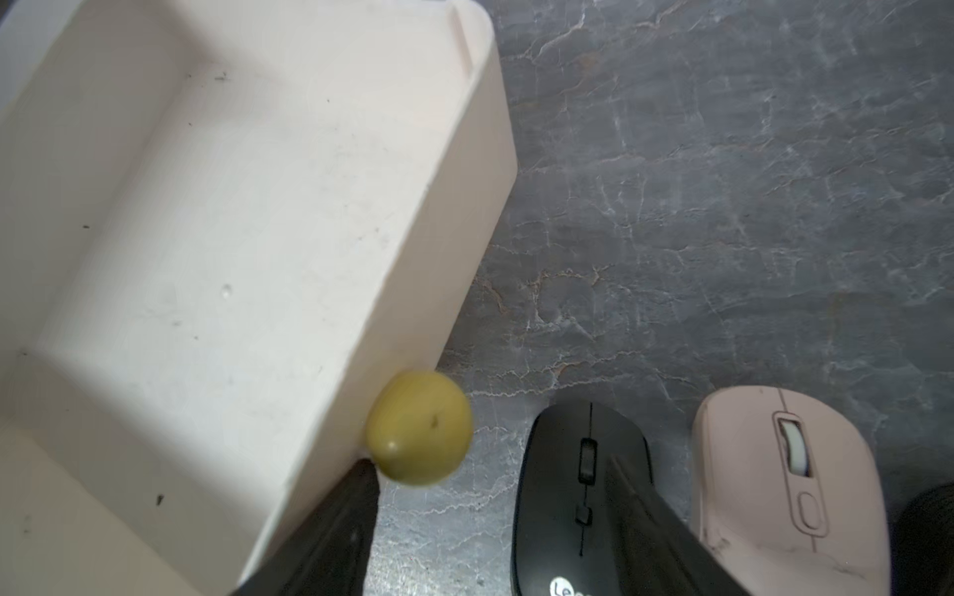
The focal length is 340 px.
Operator: To grab the black mouse seen at 561,555, do I steer left or right?
Robot: From what I can see, right.
Operator: How much does the wrist need to advance for the fingertips to be even with the black mouse seen at 561,555, in cm?
Robot: 1.3 cm more.
Operator: From the hand camera, give the black mouse seen at 561,555's vertical offset from the gripper centerline. Report lengths in cm.
Robot: Moving 6.1 cm down aligns it.
